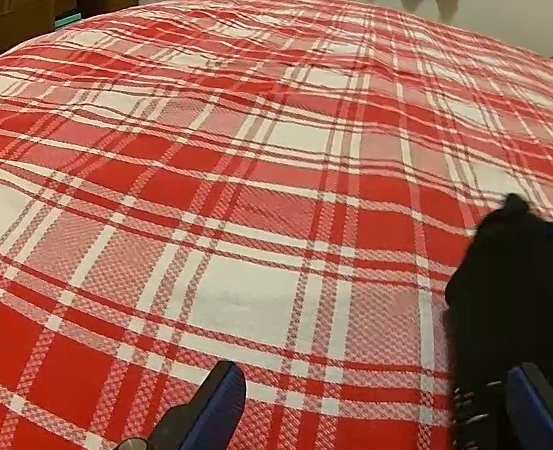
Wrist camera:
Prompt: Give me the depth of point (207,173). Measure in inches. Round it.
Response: 10 inches

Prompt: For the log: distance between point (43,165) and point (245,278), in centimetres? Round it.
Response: 16 centimetres

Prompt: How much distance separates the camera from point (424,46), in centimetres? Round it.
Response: 71 centimetres

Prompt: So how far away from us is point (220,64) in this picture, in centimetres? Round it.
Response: 44 centimetres

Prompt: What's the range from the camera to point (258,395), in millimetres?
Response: 148 millimetres

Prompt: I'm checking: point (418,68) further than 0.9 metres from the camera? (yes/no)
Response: no

